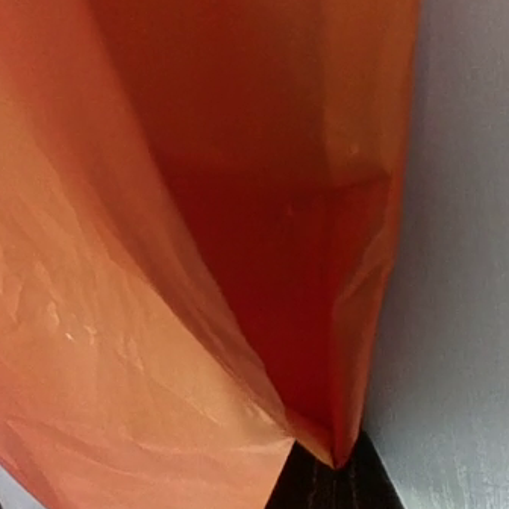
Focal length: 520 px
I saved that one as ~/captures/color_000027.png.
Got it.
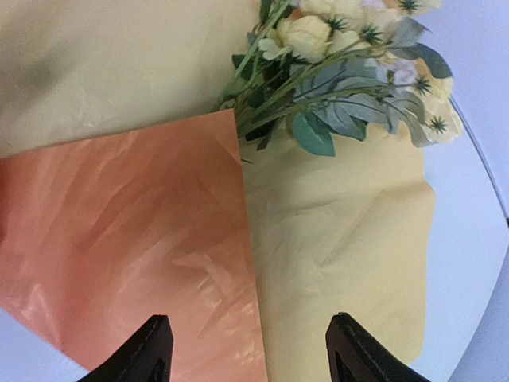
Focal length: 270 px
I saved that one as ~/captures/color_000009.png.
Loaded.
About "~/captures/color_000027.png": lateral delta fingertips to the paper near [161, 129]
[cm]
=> left by 3.3 centimetres
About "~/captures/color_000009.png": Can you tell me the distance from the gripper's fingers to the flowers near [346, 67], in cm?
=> 18.4 centimetres
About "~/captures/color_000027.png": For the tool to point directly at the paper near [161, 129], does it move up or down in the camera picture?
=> up
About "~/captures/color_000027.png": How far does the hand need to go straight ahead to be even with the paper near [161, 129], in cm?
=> 2.5 centimetres
